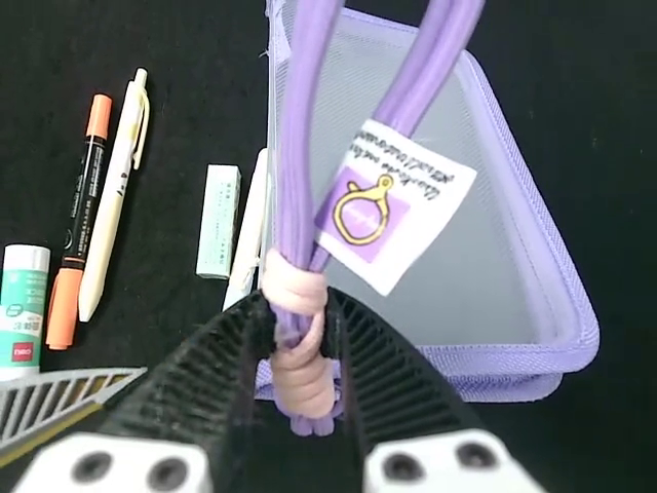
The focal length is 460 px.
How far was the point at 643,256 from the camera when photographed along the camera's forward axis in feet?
0.84

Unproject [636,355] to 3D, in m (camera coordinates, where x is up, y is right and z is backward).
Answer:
(-0.060, 0.165, -0.245)

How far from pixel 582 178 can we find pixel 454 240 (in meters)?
0.08

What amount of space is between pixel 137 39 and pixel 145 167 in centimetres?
8.3

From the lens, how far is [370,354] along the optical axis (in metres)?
0.11

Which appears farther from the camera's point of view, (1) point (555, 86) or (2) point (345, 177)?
(1) point (555, 86)

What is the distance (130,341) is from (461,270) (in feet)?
0.59

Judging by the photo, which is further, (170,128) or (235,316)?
(170,128)

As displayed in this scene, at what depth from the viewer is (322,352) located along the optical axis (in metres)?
0.13

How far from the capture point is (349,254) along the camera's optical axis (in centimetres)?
10.9

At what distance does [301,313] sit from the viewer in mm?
119

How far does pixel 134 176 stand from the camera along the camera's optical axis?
26.7cm

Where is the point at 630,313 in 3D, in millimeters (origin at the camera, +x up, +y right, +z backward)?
(-38, 165, -250)

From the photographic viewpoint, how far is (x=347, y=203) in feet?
0.36

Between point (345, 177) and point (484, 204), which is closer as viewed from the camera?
point (345, 177)

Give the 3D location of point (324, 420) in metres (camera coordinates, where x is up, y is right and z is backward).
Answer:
(-0.052, 0.001, -0.135)

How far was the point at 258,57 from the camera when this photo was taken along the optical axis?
28.1 cm

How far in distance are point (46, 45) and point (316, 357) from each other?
27.4 centimetres

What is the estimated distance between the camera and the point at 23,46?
0.930 feet

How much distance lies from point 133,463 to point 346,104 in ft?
0.78

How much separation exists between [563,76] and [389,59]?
0.10 meters
